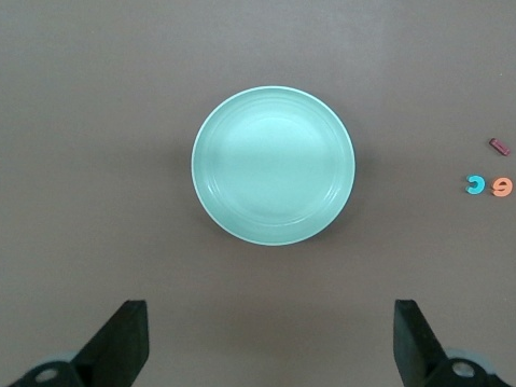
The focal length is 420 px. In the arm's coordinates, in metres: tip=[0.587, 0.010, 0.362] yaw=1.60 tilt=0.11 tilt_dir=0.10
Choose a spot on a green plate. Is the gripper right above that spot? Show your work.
Green plate: pixel (272, 152)
Going straight down, the gripper lands at: (287, 143)
Error right in the image ≈ -0.019 m
Error up in the image ≈ -0.011 m
Image right, in the arm's axes = (cos(yaw), sin(yaw)) = (cos(1.60), sin(1.60)) = (-0.029, 1.000)
Image up, in the arm's axes = (-sin(yaw), cos(yaw)) = (-1.000, -0.029)
Move = error right × image right + error up × image up = -0.019 × (-0.029, 1.000) + (-0.011) × (-1.000, -0.029) = (0.012, -0.019) m
Goal = tip + move = (0.587, 0.010) + (0.012, -0.019) = (0.599, -0.009) m
Length of the move = √(0.012² + (-0.019)²) = 0.022 m
Lined up (within 0.02 m)? 0.022 ≥ 0.02, so no
